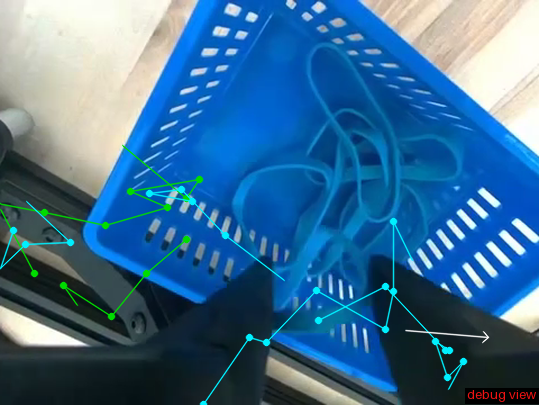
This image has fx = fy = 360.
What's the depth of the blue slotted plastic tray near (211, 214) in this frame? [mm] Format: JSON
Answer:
{"estimate_mm": 176}
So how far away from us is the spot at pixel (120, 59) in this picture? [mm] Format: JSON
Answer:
{"estimate_mm": 154}
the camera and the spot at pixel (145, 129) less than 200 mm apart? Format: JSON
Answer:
{"estimate": true}
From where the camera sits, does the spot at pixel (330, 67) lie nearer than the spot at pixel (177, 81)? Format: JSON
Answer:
{"estimate": false}
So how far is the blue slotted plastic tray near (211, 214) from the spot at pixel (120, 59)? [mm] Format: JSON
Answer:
{"estimate_mm": 76}
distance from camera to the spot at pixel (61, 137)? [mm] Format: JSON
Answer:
{"estimate_mm": 170}
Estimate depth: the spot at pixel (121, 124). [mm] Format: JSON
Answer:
{"estimate_mm": 167}
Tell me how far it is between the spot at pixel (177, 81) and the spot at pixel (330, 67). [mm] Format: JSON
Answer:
{"estimate_mm": 71}
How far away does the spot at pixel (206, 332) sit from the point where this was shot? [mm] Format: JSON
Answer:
{"estimate_mm": 62}
